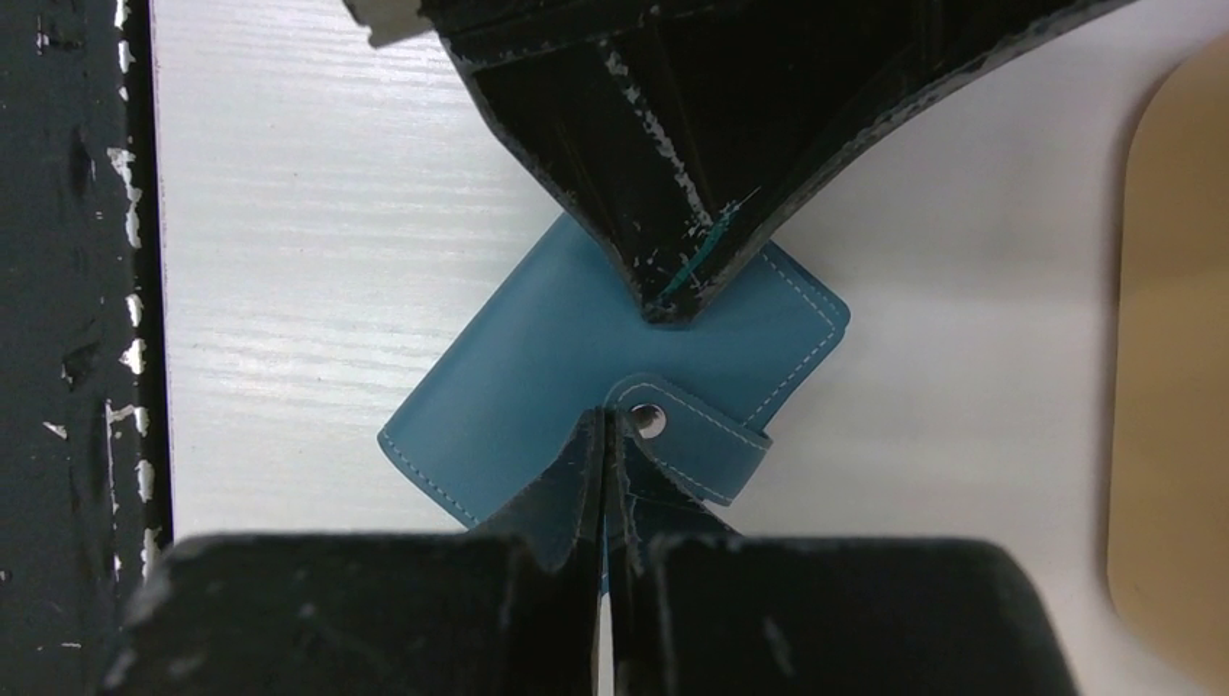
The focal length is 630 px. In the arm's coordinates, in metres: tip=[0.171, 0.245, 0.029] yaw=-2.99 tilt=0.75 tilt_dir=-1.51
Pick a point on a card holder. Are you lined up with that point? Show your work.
Card holder: pixel (557, 354)
Spot straight below the gripper: (598, 398)
Offset right in the picture ≈ -0.012 m
Offset up in the picture ≈ 0.015 m
Picture right, in the arm's axes = (cos(yaw), sin(yaw)) = (cos(-2.99), sin(-2.99)) = (-0.989, -0.151)
Picture up, in the arm's axes = (-sin(yaw), cos(yaw)) = (0.151, -0.989)
Move = offset right * picture right + offset up * picture up = -0.012 * (-0.989, -0.151) + 0.015 * (0.151, -0.989) = (0.014, -0.013) m
New position = tip + move = (0.171, 0.245) + (0.014, -0.013) = (0.185, 0.232) m
Distance to move = sqrt(0.014^2 + (-0.013)^2) = 0.019 m
Lined up (within 0.02 m)? 0.019 < 0.02, so yes
